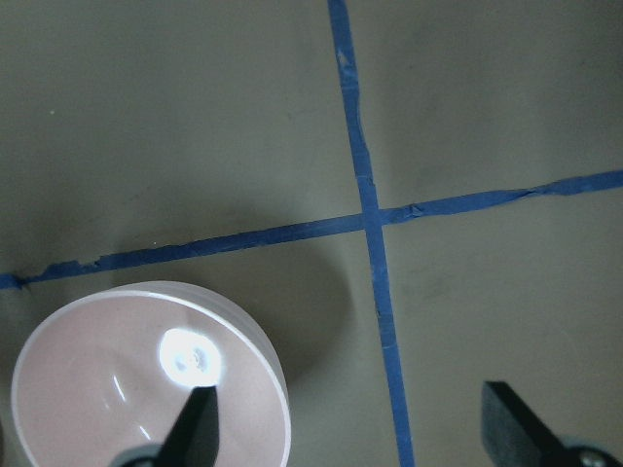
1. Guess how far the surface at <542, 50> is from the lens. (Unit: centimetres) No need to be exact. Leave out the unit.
24
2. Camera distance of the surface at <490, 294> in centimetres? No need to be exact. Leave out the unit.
27
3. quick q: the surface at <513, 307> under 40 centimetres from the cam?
Yes
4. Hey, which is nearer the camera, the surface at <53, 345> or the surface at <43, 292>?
surface at <53, 345>
